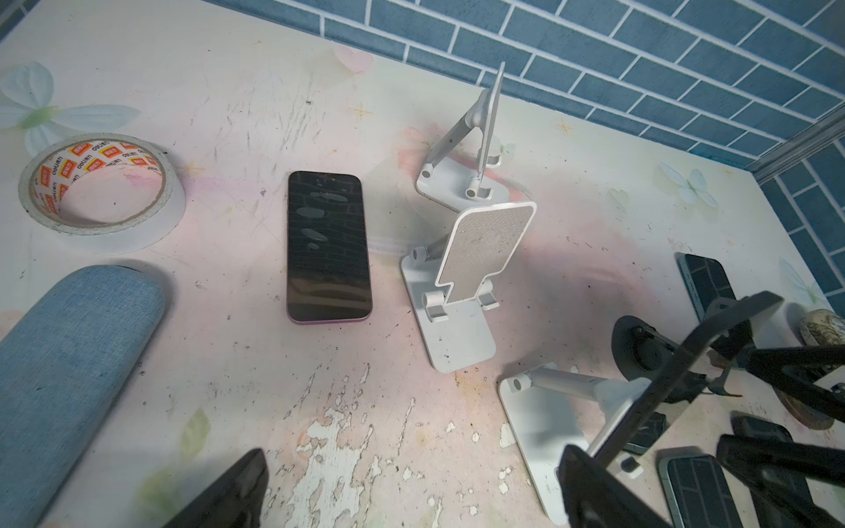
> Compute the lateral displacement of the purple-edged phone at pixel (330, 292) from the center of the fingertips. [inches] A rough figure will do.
3 inches left, roughly.
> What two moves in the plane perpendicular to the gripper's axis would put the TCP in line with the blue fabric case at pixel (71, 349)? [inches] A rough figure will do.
The gripper should go 8 inches left and 1 inch down.
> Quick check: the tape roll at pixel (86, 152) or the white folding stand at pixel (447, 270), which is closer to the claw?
The white folding stand is closer.
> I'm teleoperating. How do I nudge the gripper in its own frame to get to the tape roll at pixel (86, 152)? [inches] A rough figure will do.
The fingertips will meet the tape roll at pixel (86, 152) after a gripper-frame move of 10 inches left, 3 inches up and 8 inches forward.
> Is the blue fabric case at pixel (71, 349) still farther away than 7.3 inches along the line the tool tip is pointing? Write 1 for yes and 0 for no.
0
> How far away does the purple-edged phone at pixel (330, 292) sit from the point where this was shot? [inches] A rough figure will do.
Close to 10 inches.
